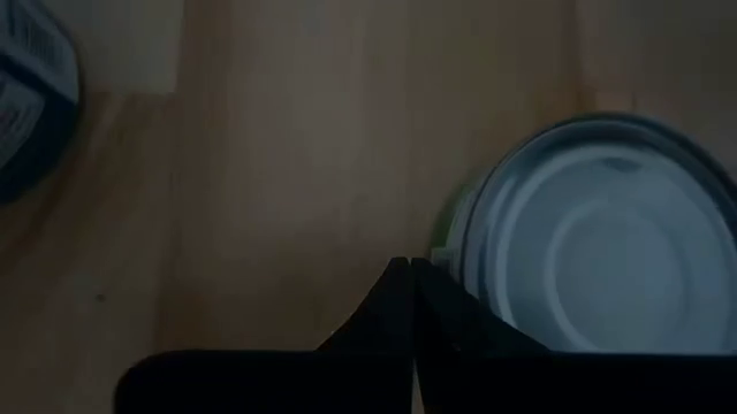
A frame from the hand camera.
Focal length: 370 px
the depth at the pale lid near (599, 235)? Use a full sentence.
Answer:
In camera coordinates, the pale lid near (599, 235) has a depth of 11.8 centimetres.
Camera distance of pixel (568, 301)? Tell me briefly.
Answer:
In camera coordinates, pixel (568, 301) has a depth of 11.6 centimetres.
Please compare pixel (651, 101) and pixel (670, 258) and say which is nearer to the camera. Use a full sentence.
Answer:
Of pixel (651, 101) and pixel (670, 258), nearest the camera position is pixel (670, 258).
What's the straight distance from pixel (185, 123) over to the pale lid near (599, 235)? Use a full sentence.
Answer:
The actual distance between pixel (185, 123) and the pale lid near (599, 235) is close to 13.3 centimetres.
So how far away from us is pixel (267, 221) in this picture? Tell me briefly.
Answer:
The z-distance from the camera to pixel (267, 221) is 11.1 centimetres.
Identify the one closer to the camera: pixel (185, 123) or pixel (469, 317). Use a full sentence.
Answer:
In this photo, of pixel (185, 123) and pixel (469, 317), the one closer to the camera is pixel (469, 317).
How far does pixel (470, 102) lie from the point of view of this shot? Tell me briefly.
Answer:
Measured from the camera, pixel (470, 102) is 12.7 centimetres away.
